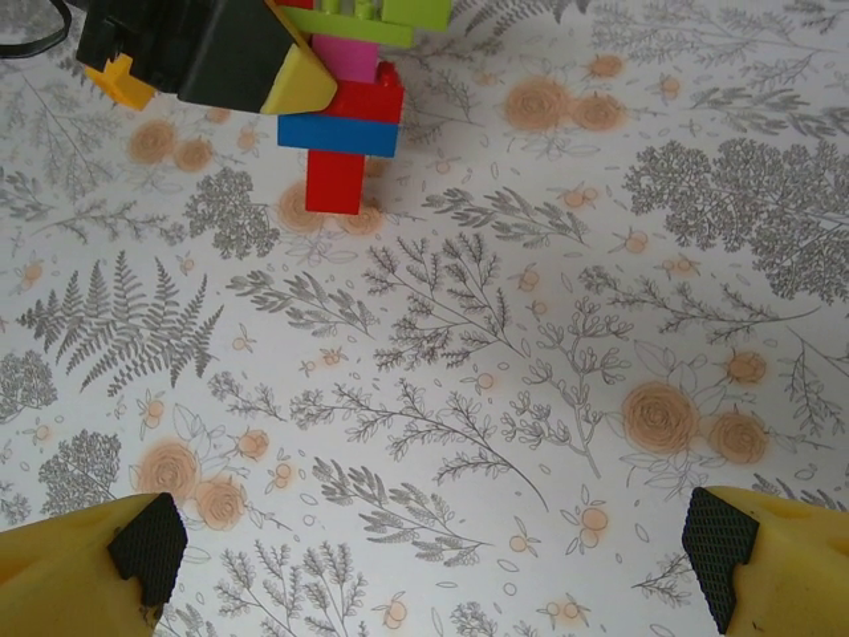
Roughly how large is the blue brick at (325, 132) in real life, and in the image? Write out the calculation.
Actual size ≈ 6.1 cm
Edges: (279, 127), (395, 140)
Size in pixels = √((395 − 279)² + (140 − 127)²) = 117 px
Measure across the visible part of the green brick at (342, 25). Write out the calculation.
Actual size ≈ 5.7 cm
Edges: (291, 18), (413, 36)
Size in pixels = √((413 − 291)² + (36 − 18)²) = 123 px
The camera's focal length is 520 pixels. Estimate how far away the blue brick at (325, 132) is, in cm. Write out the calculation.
Distance = focal length × actual size / size in pixels = 520 × 6.1 / 117 = 27.1 cm
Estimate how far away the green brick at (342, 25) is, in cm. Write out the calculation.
Distance = focal length × actual size / size in pixels = 520 × 5.7 / 123 = 24.1 cm
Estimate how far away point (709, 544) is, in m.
0.088
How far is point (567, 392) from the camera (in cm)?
29.6
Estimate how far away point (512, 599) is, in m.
0.269
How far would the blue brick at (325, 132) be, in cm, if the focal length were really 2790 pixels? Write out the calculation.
Distance = focal length × actual size / size in pixels = 2790 × 6.1 / 117 = 145.5 cm
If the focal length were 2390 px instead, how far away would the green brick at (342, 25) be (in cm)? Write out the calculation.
Distance = focal length × actual size / size in pixels = 2390 × 5.7 / 123 = 110.8 cm
